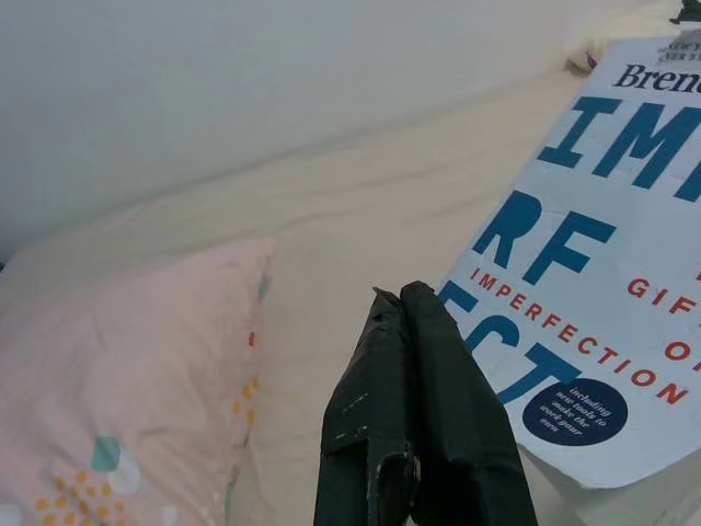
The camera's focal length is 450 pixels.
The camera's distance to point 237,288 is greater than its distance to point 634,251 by 13.3 in.
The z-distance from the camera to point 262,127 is 33.5 in.
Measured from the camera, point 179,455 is 14.0 in away.
